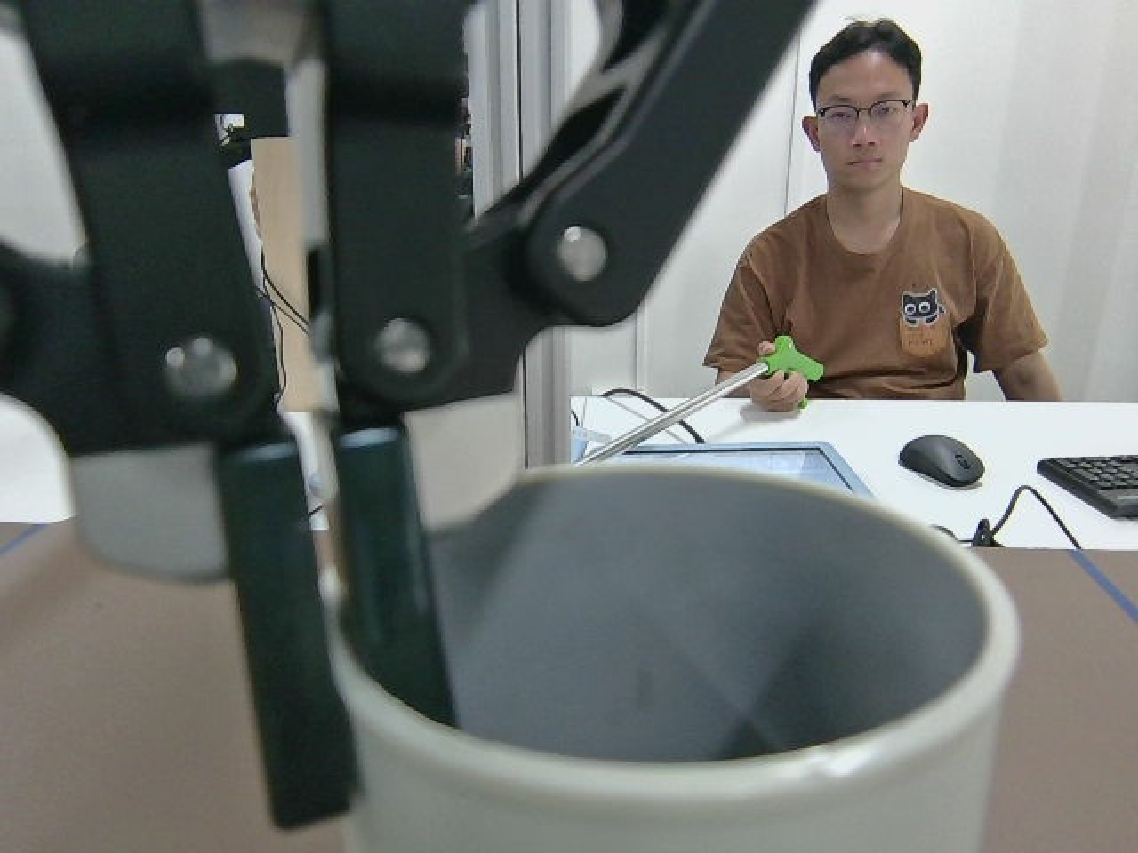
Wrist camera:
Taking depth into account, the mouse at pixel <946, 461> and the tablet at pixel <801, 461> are 17.9 cm apart.
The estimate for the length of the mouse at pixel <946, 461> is 9.3 cm.
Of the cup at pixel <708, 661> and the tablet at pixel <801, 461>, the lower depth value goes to the cup.
